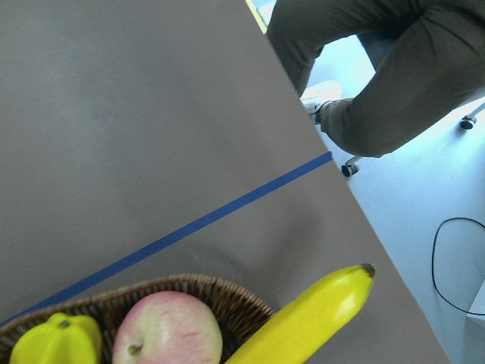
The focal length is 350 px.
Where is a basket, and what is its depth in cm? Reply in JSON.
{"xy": [239, 312], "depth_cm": 30.8}
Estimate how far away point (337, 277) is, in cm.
26.1
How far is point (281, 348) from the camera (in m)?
0.243
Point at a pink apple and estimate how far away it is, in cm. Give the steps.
Position in the image: (170, 327)
Edge pixels: (119, 327), (218, 327)
Span in pixels = 218 − 119 = 99 px
Physical span ≈ 8.0 cm
Depth = focal length × physical span / span in pixels = 350 × 8.0 / 99 = 28.3 cm
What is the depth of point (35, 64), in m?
0.377
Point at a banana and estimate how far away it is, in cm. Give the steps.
Position in the image: (293, 334)
Edge pixels: (289, 303), (324, 342)
Span in pixels = √((324 − 289)² + (342 − 303)²) = 52 px
Physical span ≈ 3.6 cm
Depth = focal length × physical span / span in pixels = 350 × 3.6 / 52 = 24.2 cm
